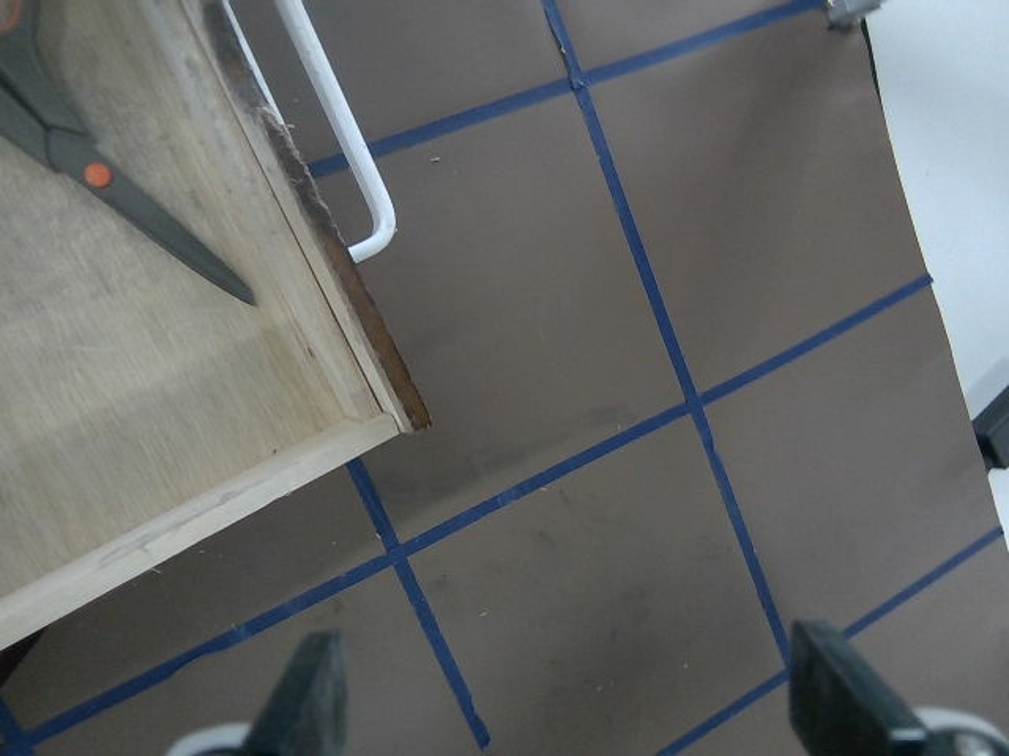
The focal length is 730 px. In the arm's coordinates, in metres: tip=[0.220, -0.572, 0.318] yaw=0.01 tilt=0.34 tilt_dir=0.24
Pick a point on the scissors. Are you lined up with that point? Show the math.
Scissors: pixel (40, 122)
Going straight down, the gripper lands at: (366, 461)
Error right in the image ≈ -0.143 m
Error up in the image ≈ 0.163 m
Image right, in the arm's axes = (cos(yaw), sin(yaw)) = (cos(0.01), sin(0.01)) = (1.000, 0.010)
Image up, in the arm's axes = (-sin(yaw), cos(yaw)) = (-0.010, 1.000)
Move = error right × image right + error up × image up = -0.143 × (1.000, 0.010) + 0.163 × (-0.010, 1.000) = (-0.145, 0.162) m
Target = tip + move = (0.220, -0.572) + (-0.145, 0.162) = (0.075, -0.410) m
Length of the move = √((-0.145)² + 0.162²) = 0.217 m
Lined up (within 0.02 m)? 0.217 ≥ 0.02, so no
